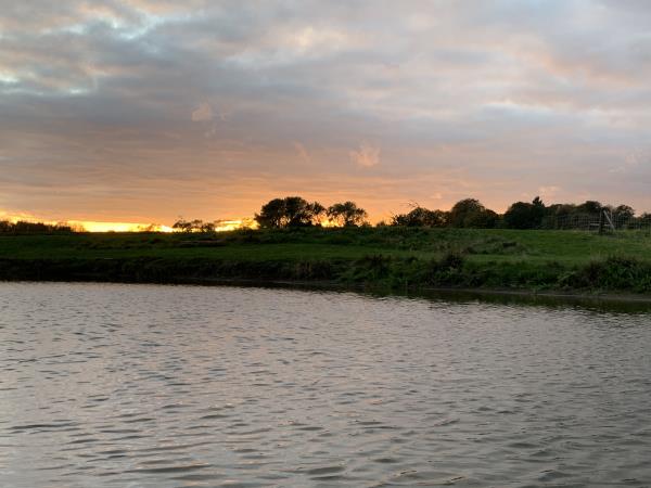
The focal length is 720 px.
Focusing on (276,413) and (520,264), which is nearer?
(276,413)

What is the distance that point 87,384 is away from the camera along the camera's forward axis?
646 inches

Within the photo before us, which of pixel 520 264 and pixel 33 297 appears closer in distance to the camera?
pixel 33 297

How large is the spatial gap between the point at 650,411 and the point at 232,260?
51968mm

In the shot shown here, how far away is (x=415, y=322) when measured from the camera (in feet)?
100

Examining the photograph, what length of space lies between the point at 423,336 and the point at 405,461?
48.6 ft

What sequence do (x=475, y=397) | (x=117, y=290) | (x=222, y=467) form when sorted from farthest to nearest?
(x=117, y=290), (x=475, y=397), (x=222, y=467)

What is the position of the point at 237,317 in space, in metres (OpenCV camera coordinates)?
(-3.86, 3.19, 31.33)

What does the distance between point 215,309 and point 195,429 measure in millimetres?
22436

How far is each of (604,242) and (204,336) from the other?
53.4m

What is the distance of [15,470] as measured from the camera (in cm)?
1059

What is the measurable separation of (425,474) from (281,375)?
7.70 meters

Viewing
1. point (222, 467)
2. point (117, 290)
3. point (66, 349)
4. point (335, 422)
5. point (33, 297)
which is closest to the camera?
point (222, 467)

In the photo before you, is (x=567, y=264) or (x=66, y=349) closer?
(x=66, y=349)

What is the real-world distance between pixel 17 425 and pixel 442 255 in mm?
45842

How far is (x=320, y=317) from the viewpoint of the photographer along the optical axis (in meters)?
32.2

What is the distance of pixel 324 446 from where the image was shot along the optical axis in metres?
12.0

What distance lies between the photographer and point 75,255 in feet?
238

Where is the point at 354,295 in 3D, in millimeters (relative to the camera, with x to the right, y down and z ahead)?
(1840, 3298, 45969)

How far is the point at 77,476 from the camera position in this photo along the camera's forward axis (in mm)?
10336

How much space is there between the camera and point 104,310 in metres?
33.3

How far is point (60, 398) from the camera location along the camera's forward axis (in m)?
15.0

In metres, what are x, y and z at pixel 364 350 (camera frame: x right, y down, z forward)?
(1.19, 3.31, 22.28)
